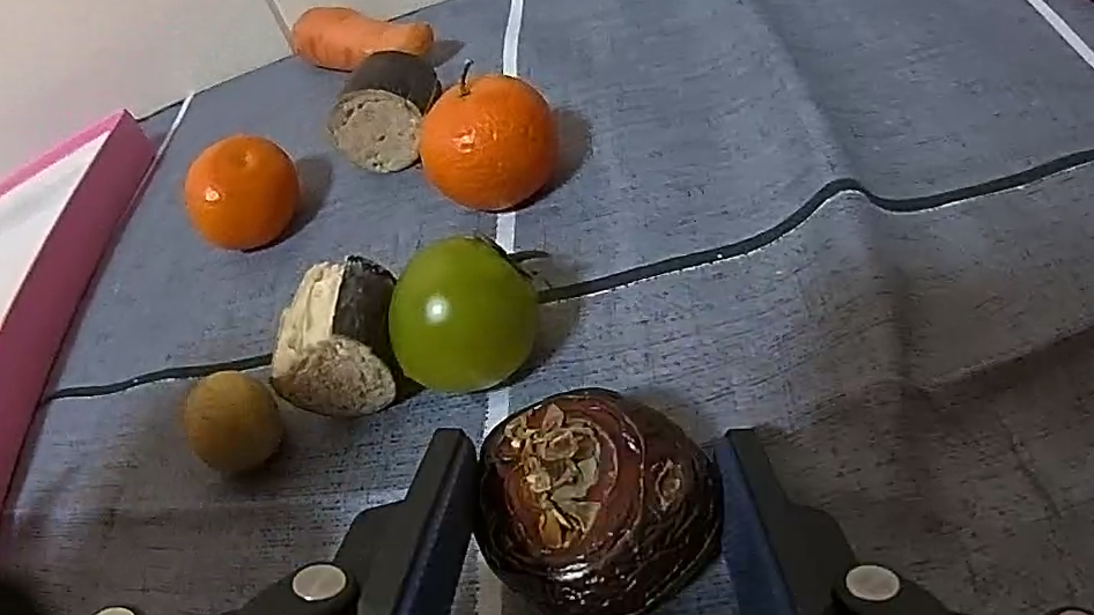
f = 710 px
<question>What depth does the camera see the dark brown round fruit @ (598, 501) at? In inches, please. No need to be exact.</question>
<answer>4 in</answer>
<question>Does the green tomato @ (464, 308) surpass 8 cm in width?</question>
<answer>No</answer>
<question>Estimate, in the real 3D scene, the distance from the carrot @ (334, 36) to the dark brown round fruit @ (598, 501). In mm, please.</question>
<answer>258 mm</answer>
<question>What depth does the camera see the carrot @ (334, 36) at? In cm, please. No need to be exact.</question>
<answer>29 cm</answer>
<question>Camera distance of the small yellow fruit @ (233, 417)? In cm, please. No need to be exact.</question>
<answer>15 cm</answer>
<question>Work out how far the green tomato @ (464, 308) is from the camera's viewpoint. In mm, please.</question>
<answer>143 mm</answer>
